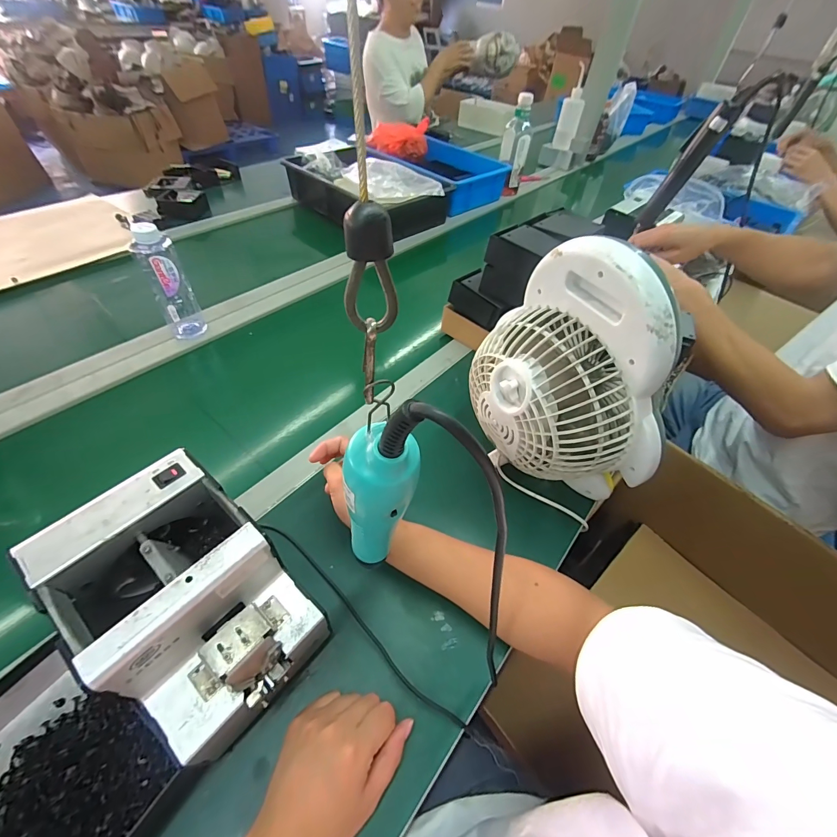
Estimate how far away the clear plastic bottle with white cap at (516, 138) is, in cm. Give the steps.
Edges: (530, 92), (503, 195)
Physical size ≈ 32.3 cm
Size in the image = sqrt((530 - 503)^2 + (195 - 92)^2) = 106 px
Focal length ≈ 370 px
Distance from the camera = focal length * physical size / size in the image = 370 * 32.3 / 106 = 112.7 cm
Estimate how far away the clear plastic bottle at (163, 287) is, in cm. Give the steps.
Edges: (138, 222), (198, 337)
Physical size ≈ 20.5 cm
Size in the image = sqrt((198 - 138)^2 + (337 - 222)^2) = 130 px
Distance from the camera = focal length * physical size / size in the image = 370 * 20.5 / 130 = 58.3 cm
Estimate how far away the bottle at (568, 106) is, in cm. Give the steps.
Edges: (584, 63), (558, 150)
Physical size ≈ 32.6 cm
Size in the image = sqrt((584 - 558)^2 + (150 - 63)^2) = 91 px
Distance from the camera = focal length * physical size / size in the image = 370 * 32.6 / 91 = 132.5 cm
